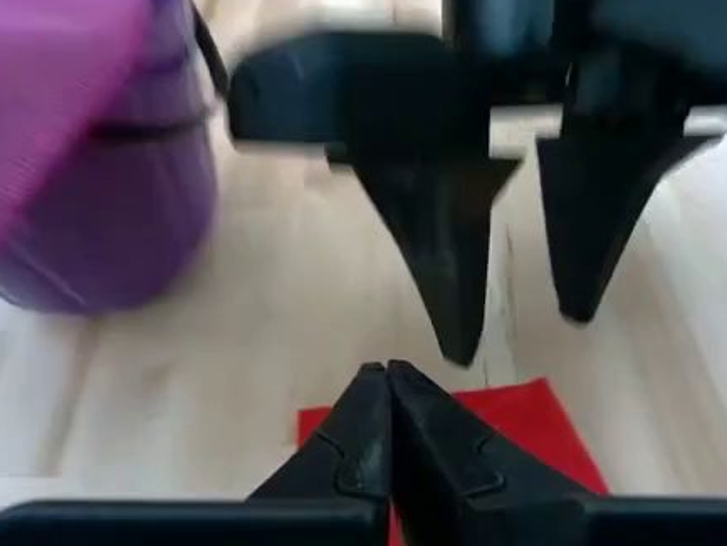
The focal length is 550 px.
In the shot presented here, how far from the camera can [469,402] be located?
20.6cm

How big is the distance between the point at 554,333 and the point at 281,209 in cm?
13.8

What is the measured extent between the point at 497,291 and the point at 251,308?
106 mm

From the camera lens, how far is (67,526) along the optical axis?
34 mm

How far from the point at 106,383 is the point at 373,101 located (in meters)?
0.168

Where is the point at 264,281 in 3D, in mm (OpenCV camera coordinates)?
(-45, 4, 244)

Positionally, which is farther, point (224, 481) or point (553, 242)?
point (553, 242)

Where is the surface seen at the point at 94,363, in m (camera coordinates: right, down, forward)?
(-0.114, 0.038, 0.223)

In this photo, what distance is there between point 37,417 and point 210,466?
0.253 ft

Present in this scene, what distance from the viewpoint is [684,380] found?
0.207 m

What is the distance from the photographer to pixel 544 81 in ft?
0.543

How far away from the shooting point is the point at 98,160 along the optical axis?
6.35 inches

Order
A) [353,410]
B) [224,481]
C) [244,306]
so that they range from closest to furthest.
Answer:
[353,410] < [224,481] < [244,306]

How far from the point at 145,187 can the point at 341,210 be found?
0.102m

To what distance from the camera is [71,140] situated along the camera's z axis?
0.404 ft

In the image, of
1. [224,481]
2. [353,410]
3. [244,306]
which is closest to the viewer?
[353,410]

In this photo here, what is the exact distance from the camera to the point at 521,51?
0.151 meters

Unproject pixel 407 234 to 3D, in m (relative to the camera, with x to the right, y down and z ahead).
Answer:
(0.014, -0.012, 0.175)

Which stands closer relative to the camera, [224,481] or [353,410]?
[353,410]

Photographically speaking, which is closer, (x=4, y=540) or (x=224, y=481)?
(x=4, y=540)

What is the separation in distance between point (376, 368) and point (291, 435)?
0.364 ft

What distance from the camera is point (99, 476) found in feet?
0.640

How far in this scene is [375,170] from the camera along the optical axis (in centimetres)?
17.3
